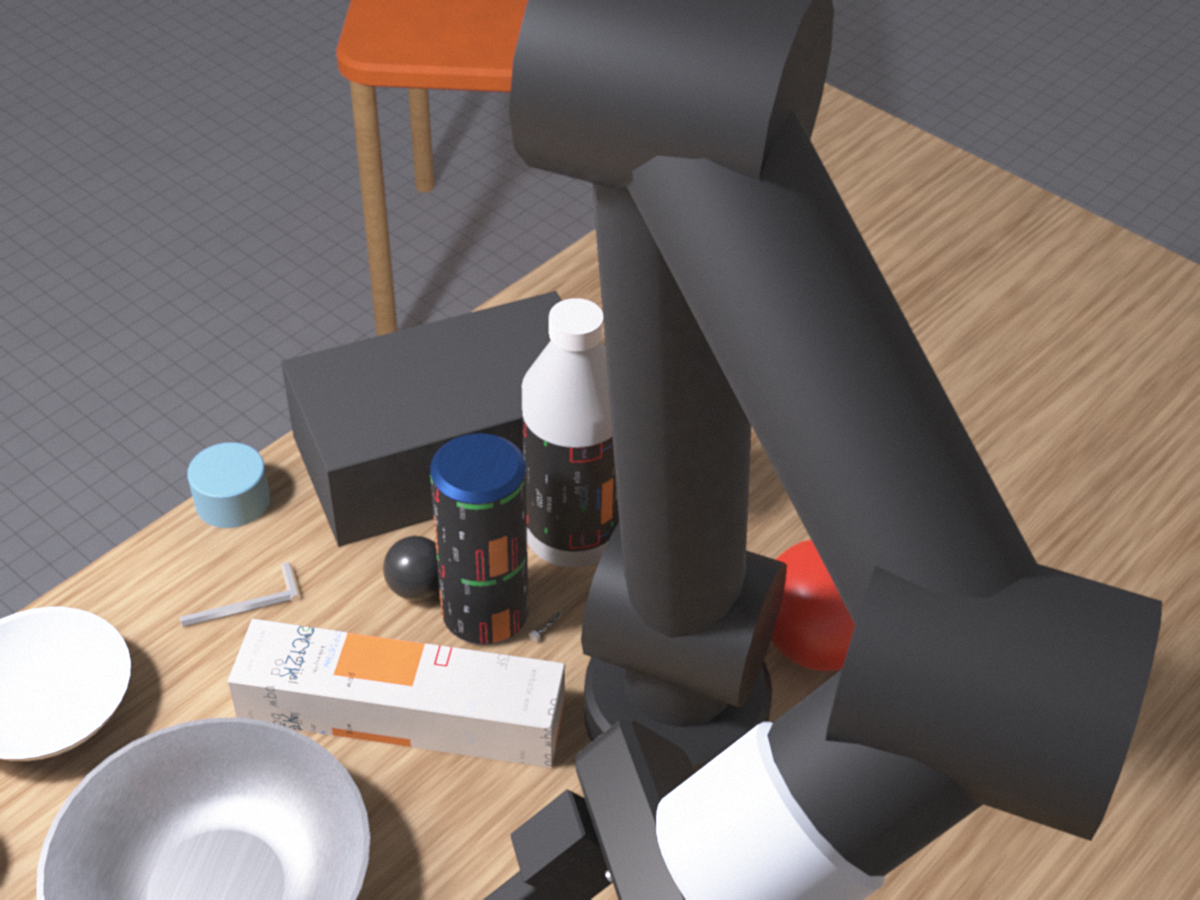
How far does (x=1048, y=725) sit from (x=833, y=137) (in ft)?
3.049

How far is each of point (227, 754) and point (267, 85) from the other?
1875 mm

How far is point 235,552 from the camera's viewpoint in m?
1.029

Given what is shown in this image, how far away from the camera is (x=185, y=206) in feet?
7.758

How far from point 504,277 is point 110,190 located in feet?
2.008

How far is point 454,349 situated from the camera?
106.0 centimetres

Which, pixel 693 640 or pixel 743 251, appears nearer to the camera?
pixel 743 251

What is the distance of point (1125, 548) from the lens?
3.432 ft

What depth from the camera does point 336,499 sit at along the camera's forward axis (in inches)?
39.45

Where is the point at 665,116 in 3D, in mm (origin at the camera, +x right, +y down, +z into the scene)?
(21, -107, 525)

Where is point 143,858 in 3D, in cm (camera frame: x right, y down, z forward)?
(-24.4, 21.8, 87.2)

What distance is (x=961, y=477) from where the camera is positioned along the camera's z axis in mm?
519

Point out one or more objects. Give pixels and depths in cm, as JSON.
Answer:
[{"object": "box", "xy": [408, 409], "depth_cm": 102.0}]

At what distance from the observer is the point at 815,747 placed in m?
0.532

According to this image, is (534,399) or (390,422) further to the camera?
(390,422)

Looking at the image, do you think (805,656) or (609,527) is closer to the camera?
(805,656)

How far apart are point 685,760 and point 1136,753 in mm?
419

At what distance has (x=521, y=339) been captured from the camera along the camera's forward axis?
106.8 cm
